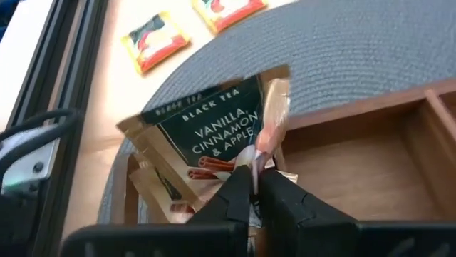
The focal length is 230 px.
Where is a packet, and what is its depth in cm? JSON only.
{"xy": [152, 42], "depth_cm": 25.7}
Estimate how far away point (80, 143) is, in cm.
22.7
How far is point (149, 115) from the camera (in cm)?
11.0
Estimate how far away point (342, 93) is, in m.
0.177
